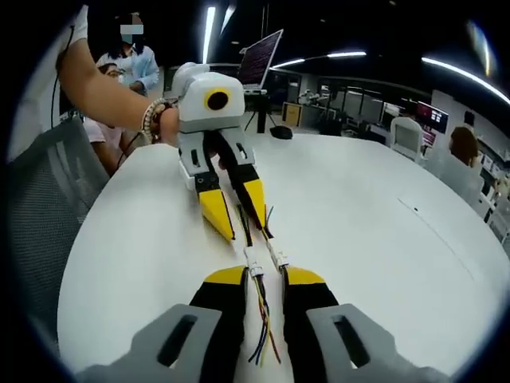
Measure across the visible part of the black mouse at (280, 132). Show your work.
Real size ≈ 7.0 cm
Opposite edges: (271, 132), (292, 132)
Size in pixels = 292 − 271 = 21 px
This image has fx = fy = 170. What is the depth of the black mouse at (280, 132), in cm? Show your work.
Distance from the camera = focal length × real size ÷ size in pixels = 170 × 7.0 ÷ 21 = 56.7 cm
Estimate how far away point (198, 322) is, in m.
0.051
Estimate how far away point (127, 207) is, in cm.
19.6
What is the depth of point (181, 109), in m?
0.154
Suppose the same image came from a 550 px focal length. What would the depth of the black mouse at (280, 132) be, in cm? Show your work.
Distance from the camera = focal length × real size ÷ size in pixels = 550 × 7.0 ÷ 21 = 183.3 cm
